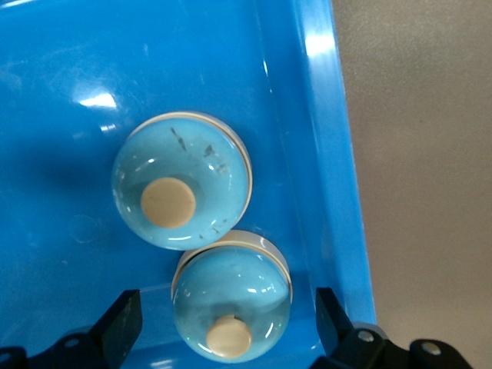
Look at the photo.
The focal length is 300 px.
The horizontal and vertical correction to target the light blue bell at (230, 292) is 0.1 in to the right and 0.7 in up.
